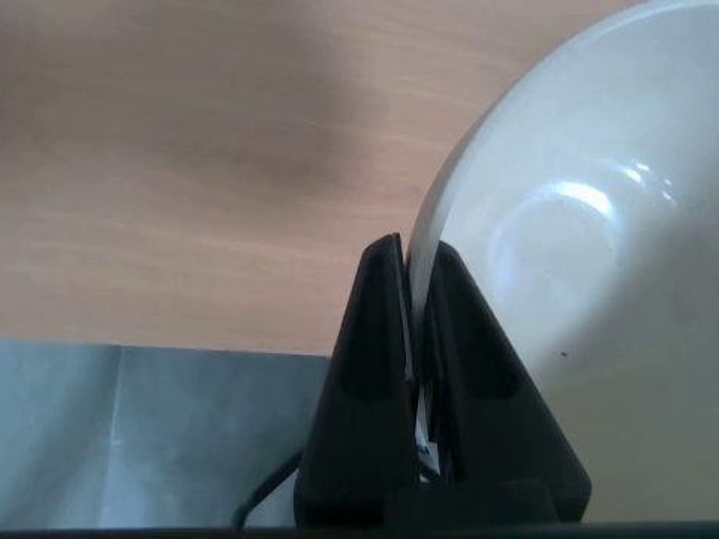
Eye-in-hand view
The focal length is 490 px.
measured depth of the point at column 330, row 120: 13.0 inches
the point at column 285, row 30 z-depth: 13.0 inches
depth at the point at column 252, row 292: 12.1 inches
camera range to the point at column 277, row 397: 39.3 inches
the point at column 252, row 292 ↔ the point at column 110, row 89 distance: 5.9 inches
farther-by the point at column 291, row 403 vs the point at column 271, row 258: 27.3 inches
